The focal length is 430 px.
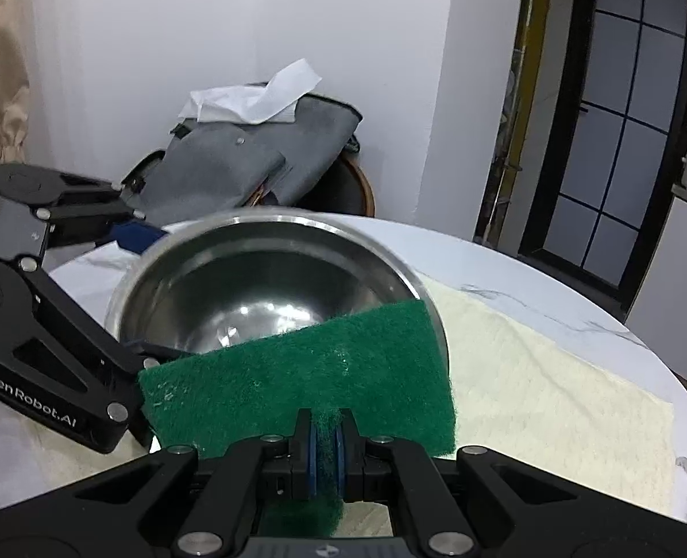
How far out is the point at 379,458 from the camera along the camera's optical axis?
0.09m

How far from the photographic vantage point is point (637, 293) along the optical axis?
142.3cm

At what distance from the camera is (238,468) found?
0.07 metres

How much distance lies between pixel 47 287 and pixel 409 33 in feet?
2.12

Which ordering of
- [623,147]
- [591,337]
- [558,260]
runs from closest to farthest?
[591,337] → [623,147] → [558,260]

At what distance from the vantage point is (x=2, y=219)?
0.14 meters

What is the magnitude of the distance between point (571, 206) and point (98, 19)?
2.17 meters

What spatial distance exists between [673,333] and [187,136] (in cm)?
177.1

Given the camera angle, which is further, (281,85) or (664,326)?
(664,326)

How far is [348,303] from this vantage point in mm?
208

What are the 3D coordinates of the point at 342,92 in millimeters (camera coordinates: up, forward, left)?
(338, 723, 0)

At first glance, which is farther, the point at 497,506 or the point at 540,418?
the point at 540,418

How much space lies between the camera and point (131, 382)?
13.4 centimetres

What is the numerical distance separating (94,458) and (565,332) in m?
0.36

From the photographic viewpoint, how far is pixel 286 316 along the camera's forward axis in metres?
0.21

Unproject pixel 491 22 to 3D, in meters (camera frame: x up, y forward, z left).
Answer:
(0.461, 0.627, -0.263)

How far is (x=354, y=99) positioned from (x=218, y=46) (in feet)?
1.10

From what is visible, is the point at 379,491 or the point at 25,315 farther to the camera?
the point at 25,315

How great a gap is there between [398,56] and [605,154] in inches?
67.26

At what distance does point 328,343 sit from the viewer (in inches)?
5.42

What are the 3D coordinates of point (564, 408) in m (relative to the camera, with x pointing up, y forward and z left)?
(-0.079, 0.237, -0.142)

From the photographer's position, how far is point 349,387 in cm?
13.3

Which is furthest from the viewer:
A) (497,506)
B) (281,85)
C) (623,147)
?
(623,147)
